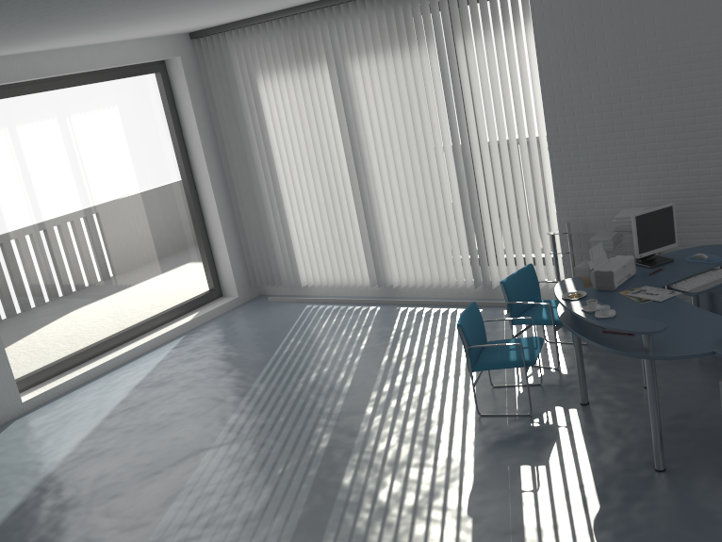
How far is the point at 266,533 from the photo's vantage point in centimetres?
499

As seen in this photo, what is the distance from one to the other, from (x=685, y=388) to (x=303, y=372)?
3.29m

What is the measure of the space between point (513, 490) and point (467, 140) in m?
4.07

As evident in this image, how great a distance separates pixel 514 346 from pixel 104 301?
4.89m

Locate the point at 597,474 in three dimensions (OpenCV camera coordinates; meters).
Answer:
(1.40, 1.21, 4.92)

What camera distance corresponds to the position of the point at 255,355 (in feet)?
27.0

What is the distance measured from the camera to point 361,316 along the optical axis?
8823 mm

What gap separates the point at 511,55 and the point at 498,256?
1910 mm

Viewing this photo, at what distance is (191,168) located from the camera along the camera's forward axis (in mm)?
9949

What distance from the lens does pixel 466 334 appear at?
5.85 meters

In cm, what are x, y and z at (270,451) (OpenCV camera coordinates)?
(-66, 132, 609)

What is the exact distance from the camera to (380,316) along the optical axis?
28.6 ft

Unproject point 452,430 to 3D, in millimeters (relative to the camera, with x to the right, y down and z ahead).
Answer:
(647, 1121, 5842)

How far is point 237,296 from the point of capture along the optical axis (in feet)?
33.5

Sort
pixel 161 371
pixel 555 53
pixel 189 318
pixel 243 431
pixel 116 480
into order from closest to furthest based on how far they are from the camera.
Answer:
pixel 116 480 < pixel 243 431 < pixel 555 53 < pixel 161 371 < pixel 189 318

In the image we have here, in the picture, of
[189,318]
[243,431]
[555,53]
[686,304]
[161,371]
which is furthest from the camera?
[189,318]

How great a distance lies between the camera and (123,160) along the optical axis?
9.25 meters

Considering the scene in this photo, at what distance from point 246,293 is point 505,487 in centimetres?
588

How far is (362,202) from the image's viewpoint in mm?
8908

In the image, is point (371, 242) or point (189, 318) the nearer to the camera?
point (371, 242)

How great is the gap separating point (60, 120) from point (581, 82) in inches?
203

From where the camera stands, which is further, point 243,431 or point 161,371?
point 161,371

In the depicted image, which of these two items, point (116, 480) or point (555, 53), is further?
point (555, 53)
